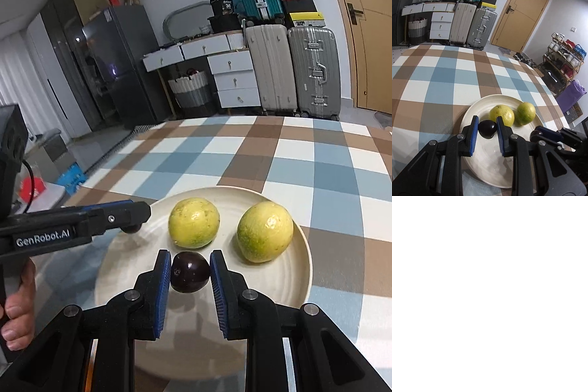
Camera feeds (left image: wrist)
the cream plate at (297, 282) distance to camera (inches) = 5.4
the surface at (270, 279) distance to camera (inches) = 6.2
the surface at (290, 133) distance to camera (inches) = 13.6
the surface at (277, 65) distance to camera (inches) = 46.0
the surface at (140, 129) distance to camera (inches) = 81.4
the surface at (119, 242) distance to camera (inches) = 8.3
